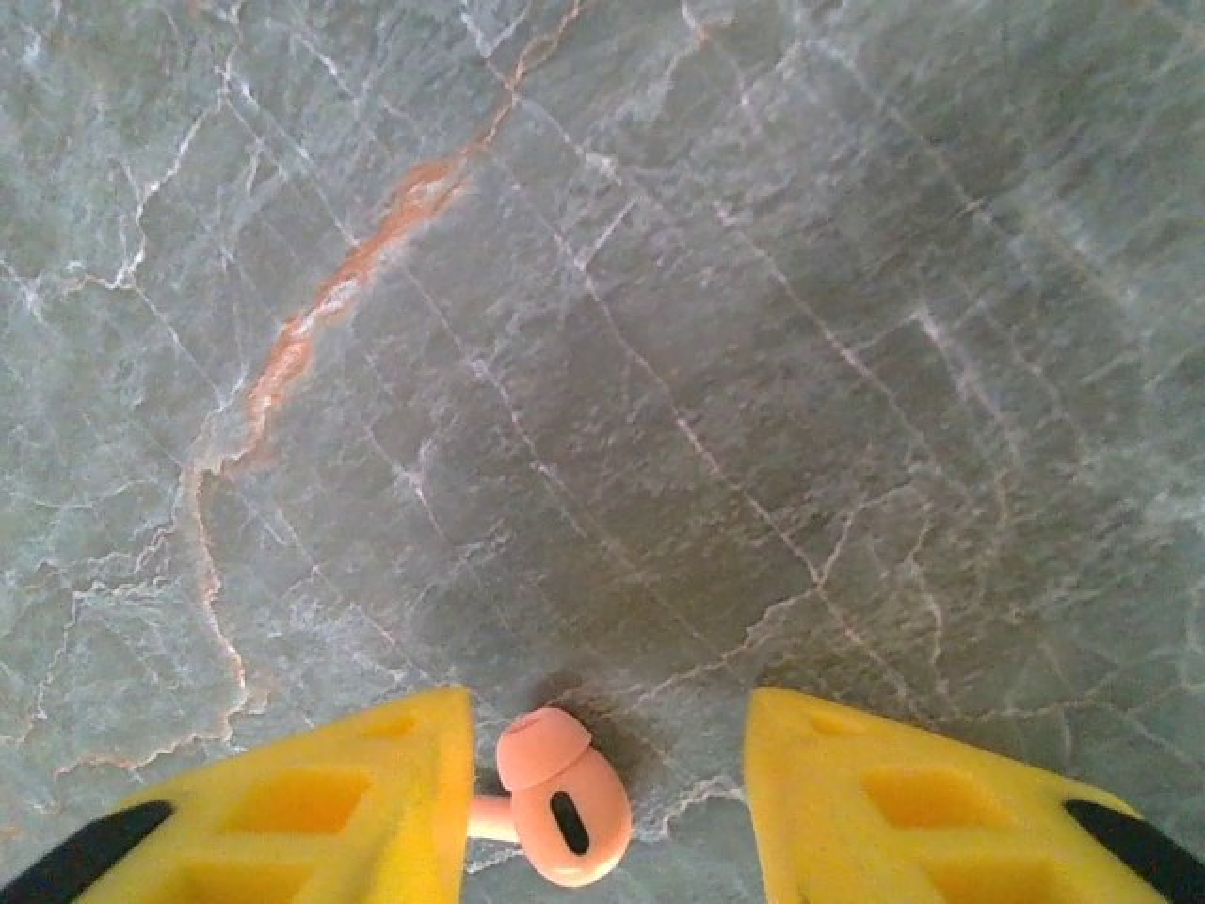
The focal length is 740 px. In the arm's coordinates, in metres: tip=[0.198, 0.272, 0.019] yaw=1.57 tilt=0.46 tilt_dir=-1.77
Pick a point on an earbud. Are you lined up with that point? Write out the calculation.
Earbud: pixel (567, 810)
Going straight down, the gripper lands at: (631, 696)
Offset right in the image ≈ -0.004 m
Offset up in the image ≈ -0.013 m
Image right, in the arm's axes = (cos(yaw), sin(yaw)) = (cos(1.57), sin(1.57)) = (0.001, 1.000)
Image up, in the arm's axes = (-sin(yaw), cos(yaw)) = (-1.000, 0.001)
Move = offset right × image right + offset up × image up = -0.004 × (0.001, 1.000) + (-0.013) × (-1.000, 0.001) = (0.013, -0.004) m
Target = tip + move = (0.198, 0.272) + (0.013, -0.004) = (0.211, 0.268) m
Distance to move = √(0.013² + (-0.004)²) = 0.014 m
Lined up (within 0.02 m)? 0.014 < 0.02, so yes
